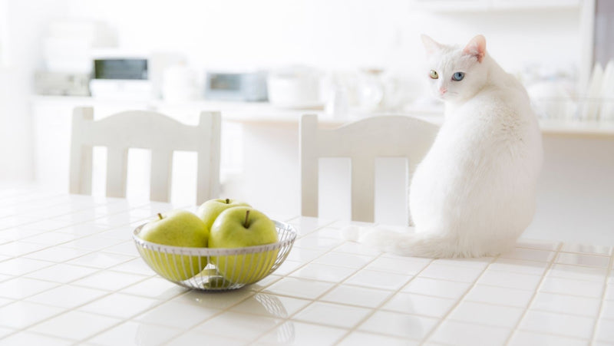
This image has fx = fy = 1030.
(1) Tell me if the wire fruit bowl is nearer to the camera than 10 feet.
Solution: Yes
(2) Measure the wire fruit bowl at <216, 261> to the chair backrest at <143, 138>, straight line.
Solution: Best guess: 2.8 feet.
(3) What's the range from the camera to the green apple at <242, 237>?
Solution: It's about 4.5 feet away.
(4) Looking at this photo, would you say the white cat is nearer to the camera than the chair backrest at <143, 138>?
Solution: Yes
